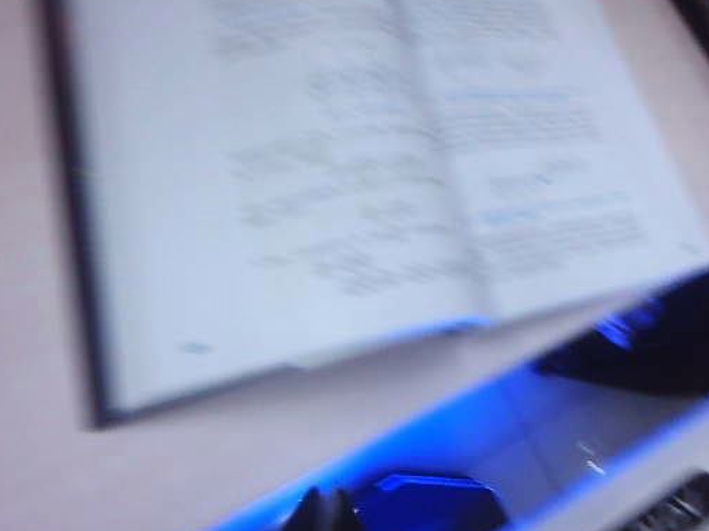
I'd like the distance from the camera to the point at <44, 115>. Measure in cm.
31.9 cm
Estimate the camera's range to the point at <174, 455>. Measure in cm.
28.0 cm
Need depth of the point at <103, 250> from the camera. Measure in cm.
29.6 cm
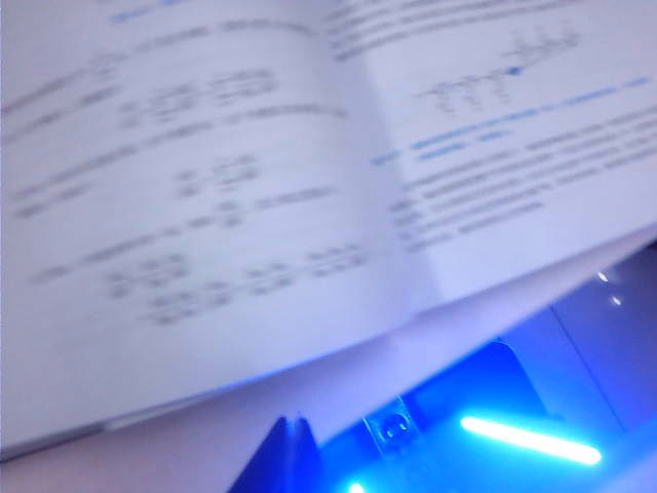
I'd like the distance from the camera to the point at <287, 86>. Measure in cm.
14.2 cm
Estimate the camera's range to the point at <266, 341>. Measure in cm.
12.5 cm
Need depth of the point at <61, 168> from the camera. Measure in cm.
13.4 cm
